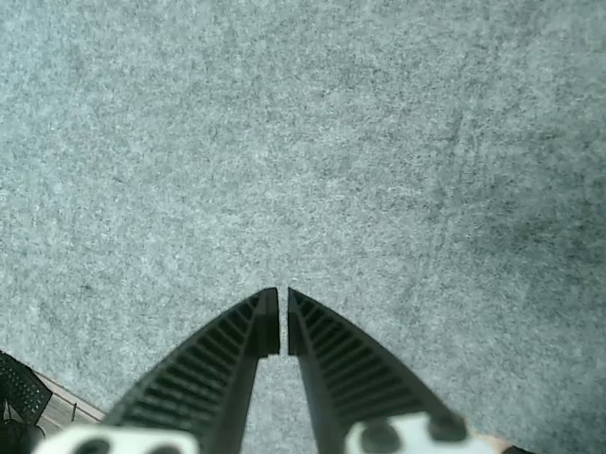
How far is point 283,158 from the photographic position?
0.258m

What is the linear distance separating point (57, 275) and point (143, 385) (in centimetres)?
26.6

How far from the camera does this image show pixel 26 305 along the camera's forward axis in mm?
325

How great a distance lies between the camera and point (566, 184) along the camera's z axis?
0.207 metres

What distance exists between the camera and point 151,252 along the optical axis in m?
0.288

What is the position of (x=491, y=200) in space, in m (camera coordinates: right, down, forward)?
(0.097, -0.014, 0.218)

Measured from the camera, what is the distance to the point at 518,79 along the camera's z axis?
21.5 centimetres

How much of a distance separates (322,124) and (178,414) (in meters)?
0.195

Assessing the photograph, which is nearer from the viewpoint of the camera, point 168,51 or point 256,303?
point 256,303

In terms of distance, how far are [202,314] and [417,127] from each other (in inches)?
6.78

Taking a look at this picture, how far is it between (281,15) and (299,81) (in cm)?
4.4

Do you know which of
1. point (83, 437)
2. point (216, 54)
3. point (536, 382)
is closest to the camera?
point (83, 437)

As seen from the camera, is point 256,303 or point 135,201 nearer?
point 256,303

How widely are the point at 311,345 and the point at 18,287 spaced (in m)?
0.314

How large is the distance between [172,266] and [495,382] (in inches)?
7.89

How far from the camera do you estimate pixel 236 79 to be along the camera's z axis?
270 mm

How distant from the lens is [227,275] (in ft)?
0.880

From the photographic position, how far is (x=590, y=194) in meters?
0.203

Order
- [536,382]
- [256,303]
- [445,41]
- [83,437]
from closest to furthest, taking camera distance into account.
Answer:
[83,437] < [256,303] < [536,382] < [445,41]

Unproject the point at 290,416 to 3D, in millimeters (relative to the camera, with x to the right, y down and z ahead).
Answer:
(-6, 110, 251)

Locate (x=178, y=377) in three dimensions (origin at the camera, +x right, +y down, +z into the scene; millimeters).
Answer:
(-27, 33, 95)

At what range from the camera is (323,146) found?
24.9 centimetres

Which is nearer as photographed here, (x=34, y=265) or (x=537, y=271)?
(x=537, y=271)
